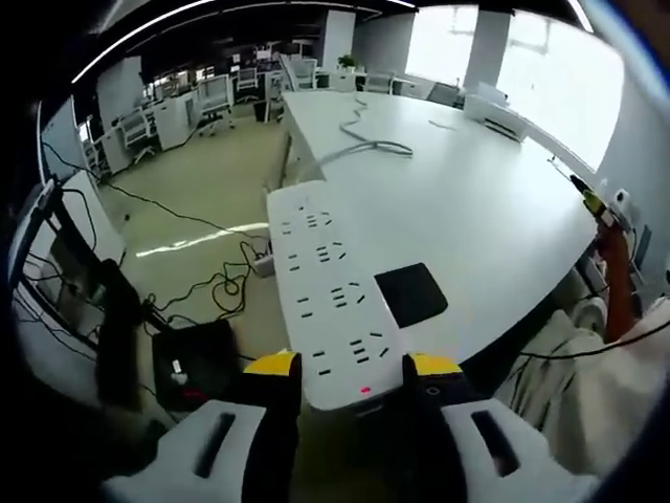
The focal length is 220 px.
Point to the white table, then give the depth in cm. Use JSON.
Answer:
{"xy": [492, 210], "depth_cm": 28.7}

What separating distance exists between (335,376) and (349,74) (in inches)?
136.62

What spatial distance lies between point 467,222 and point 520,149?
100.6 cm

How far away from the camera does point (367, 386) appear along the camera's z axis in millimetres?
117

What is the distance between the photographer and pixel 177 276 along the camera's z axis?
96.2 centimetres

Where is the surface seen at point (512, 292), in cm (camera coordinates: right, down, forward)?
(17.7, 4.3, 18.6)

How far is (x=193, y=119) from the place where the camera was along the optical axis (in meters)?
2.426

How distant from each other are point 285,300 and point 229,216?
140.3cm

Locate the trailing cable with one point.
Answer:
(366, 141)

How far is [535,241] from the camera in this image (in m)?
0.253

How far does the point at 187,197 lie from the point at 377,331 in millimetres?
1948

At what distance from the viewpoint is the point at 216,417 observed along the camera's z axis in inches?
1.89

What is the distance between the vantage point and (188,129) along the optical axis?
7.734ft

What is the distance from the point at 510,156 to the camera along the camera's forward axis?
572 mm

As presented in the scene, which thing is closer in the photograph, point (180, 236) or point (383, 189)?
point (383, 189)

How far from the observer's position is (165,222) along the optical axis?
122.5 cm

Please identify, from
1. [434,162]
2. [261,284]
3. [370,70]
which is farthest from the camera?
[370,70]

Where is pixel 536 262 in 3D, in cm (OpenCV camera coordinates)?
(26.0, 1.4, 22.2)

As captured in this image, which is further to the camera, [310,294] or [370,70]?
[370,70]
